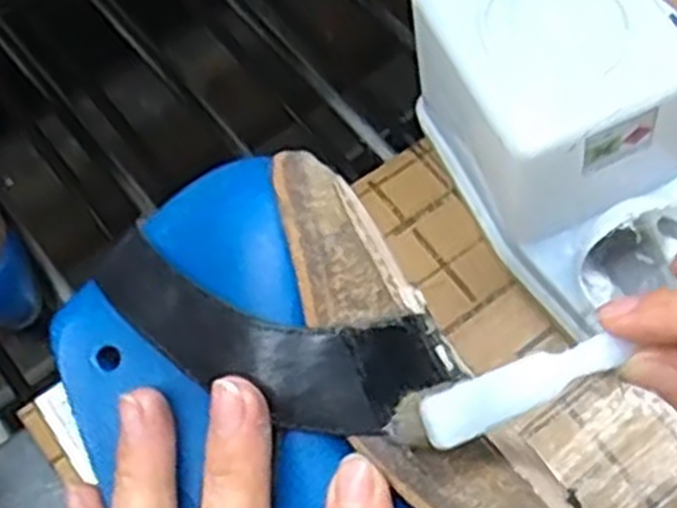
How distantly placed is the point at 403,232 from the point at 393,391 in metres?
0.261

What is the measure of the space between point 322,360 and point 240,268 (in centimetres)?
3.1

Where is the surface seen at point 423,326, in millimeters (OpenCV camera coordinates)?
(23, 19, 250)

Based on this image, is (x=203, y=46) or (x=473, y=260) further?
(x=203, y=46)

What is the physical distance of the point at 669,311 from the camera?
0.744 feet

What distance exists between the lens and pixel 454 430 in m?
0.217

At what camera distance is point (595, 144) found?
393mm

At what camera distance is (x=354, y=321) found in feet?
0.776

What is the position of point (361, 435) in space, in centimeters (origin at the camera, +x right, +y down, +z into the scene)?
(0.6, 4.4, 23.2)

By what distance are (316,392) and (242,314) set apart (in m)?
0.026

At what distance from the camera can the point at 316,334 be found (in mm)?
233

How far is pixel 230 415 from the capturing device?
0.228m

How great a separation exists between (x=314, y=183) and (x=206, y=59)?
0.783m

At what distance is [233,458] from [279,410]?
15 mm

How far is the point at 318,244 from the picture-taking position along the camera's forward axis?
0.239m

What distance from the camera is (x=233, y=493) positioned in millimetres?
227

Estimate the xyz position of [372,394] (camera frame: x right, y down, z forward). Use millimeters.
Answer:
(9, 34, 232)

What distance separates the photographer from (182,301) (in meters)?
0.247

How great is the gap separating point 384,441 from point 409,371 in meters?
0.019
